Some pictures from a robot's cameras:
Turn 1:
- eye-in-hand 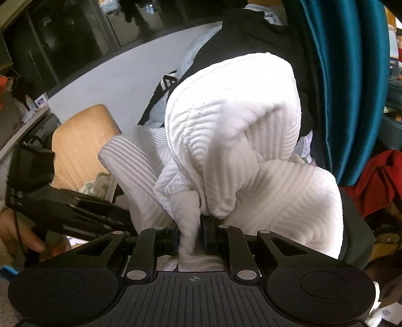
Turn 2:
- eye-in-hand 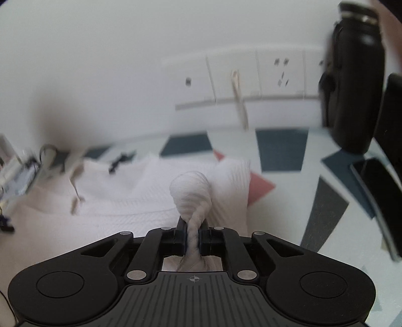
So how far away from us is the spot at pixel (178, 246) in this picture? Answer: 3.6 inches
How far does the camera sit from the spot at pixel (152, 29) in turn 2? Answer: 10.2 inches
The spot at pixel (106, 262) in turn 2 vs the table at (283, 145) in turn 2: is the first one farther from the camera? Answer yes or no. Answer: no
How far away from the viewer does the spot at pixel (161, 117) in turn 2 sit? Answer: 15.3 inches
